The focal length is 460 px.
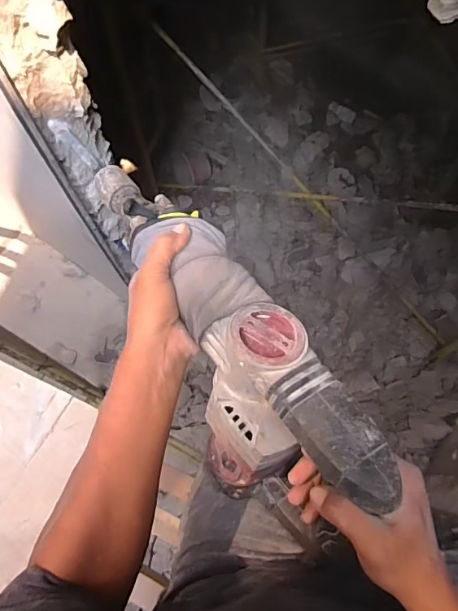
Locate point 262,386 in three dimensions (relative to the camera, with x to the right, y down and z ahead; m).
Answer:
(0.028, 0.069, 0.391)

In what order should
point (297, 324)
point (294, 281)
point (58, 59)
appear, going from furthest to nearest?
point (294, 281) → point (58, 59) → point (297, 324)

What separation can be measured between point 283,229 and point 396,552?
8.819 ft

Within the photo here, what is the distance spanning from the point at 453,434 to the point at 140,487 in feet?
7.471

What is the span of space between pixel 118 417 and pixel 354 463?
0.666 ft

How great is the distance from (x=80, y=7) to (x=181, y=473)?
7.775 ft

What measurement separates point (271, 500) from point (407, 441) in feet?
6.802

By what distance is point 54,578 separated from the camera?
35.3 cm

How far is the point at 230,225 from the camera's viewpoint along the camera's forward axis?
2.795 metres

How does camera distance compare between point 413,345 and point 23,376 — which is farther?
point 413,345

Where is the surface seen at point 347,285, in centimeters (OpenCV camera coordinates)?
(69.1, -11.4, 270.3)

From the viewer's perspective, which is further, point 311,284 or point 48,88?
point 311,284

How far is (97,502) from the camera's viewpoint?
0.383 m

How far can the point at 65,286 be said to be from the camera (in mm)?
2567

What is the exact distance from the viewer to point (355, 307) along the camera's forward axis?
264.3 cm

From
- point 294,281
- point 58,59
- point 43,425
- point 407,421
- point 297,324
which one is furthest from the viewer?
point 294,281

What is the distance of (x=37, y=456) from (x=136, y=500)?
364mm

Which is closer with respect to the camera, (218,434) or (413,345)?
(218,434)

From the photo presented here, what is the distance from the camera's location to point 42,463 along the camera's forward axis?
695mm

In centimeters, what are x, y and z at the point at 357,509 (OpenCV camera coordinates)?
(9.6, 15.3, 34.5)

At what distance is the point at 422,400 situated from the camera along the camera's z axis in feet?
7.993

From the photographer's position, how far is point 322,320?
8.626 ft

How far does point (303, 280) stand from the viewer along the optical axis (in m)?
2.698
